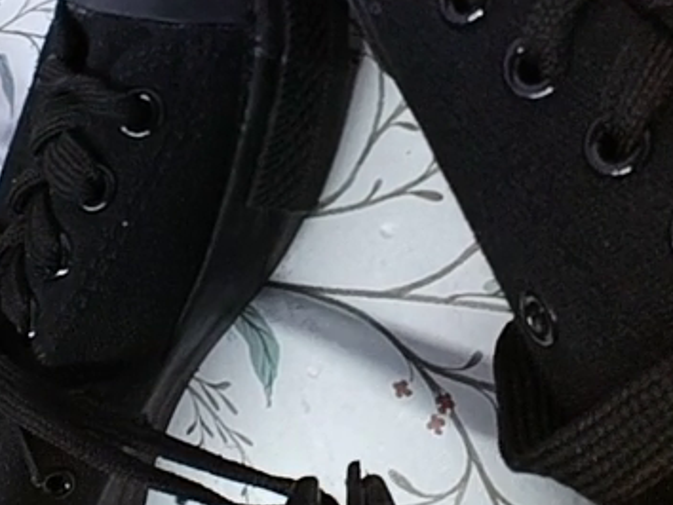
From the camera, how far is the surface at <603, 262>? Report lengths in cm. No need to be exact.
About 7 cm from the camera.
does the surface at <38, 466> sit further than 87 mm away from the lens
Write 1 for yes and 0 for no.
1
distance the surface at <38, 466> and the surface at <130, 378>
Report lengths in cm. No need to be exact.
3 cm or so.
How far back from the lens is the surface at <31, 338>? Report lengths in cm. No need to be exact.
Somewhere near 12 cm.
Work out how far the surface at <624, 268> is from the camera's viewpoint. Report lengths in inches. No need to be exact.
3 in from the camera.
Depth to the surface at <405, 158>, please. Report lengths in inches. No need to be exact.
The camera is 5 in from the surface at <405, 158>.
